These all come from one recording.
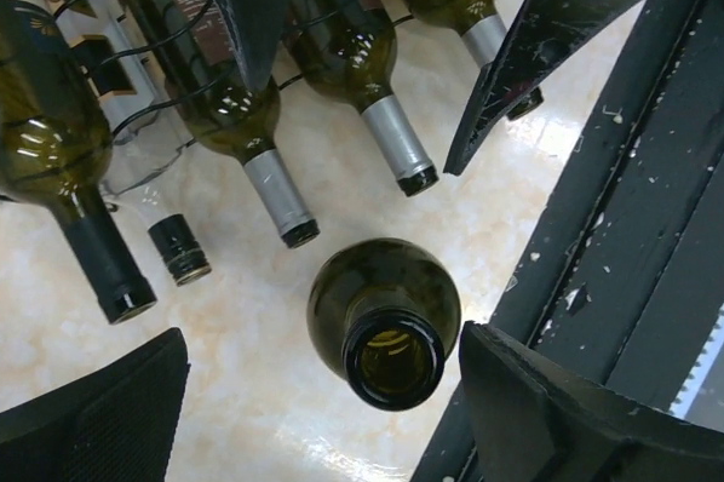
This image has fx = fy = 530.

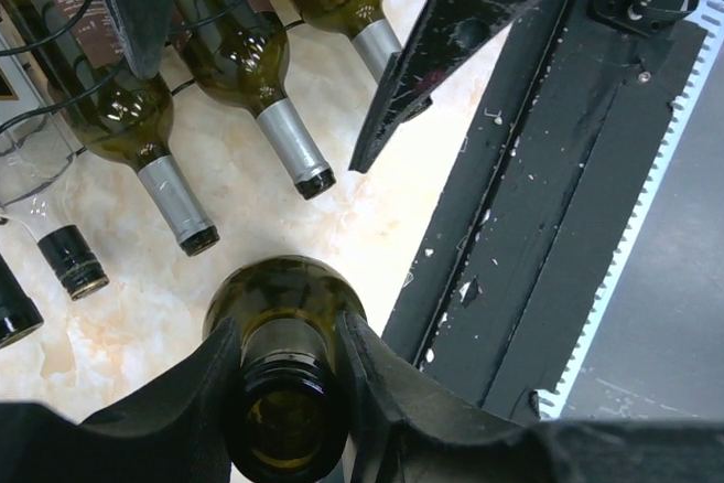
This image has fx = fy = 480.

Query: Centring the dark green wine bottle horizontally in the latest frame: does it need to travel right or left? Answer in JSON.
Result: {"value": "right"}
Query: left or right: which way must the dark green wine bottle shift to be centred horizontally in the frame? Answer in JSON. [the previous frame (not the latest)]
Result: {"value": "right"}
